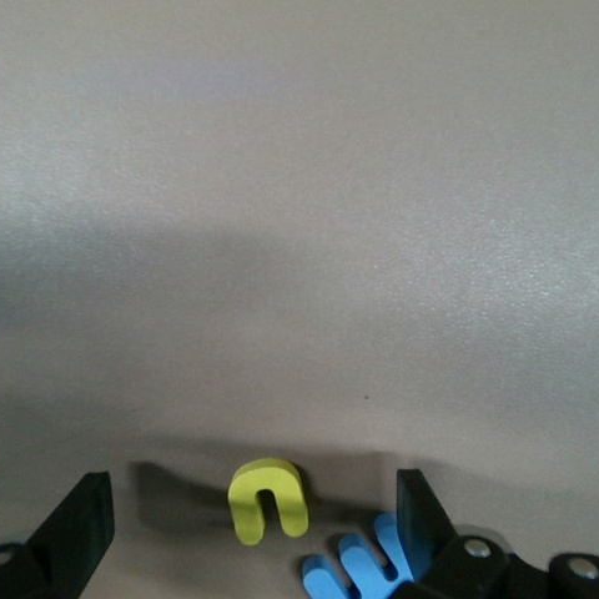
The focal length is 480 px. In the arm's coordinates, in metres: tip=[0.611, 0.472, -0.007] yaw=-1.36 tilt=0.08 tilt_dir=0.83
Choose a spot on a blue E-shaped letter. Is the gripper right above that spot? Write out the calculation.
Blue E-shaped letter: at (360, 568)
Spot straight below the gripper: (255, 477)
Offset right in the image ≈ 0.034 m
Offset up in the image ≈ -0.025 m
Image right, in the arm's axes = (cos(yaw), sin(yaw)) = (cos(-1.36), sin(-1.36)) = (0.209, -0.978)
Image up, in the arm's axes = (-sin(yaw), cos(yaw)) = (0.978, 0.209)
Move = offset right × image right + offset up × image up = 0.034 × (0.209, -0.978) + (-0.025) × (0.978, 0.209) = (-0.017, -0.038) m
Goal = tip + move = (0.611, 0.472) + (-0.017, -0.038) = (0.594, 0.434) m
Length of the move = √((-0.017)² + (-0.038)²) = 0.042 m
Lined up (within 0.02 m)? 0.042 ≥ 0.02, so no
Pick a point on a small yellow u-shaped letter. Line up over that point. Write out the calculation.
Small yellow u-shaped letter: at (266, 477)
Spot straight below the gripper: (255, 477)
Offset right in the image ≈ 0.004 m
Offset up in the image ≈ 0.005 m
Image right, in the arm's axes = (cos(yaw), sin(yaw)) = (cos(-1.36), sin(-1.36)) = (0.209, -0.978)
Image up, in the arm's axes = (-sin(yaw), cos(yaw)) = (0.978, 0.209)
Move = offset right × image right + offset up × image up = 0.004 × (0.209, -0.978) + 0.005 × (0.978, 0.209) = (0.006, -0.003) m
Goal = tip + move = (0.611, 0.472) + (0.006, -0.003) = (0.617, 0.469) m
Length of the move = √(0.006² + (-0.003)²) = 0.007 m
Lined up to begin with (within 0.02 m)? 0.007 < 0.02, so yes
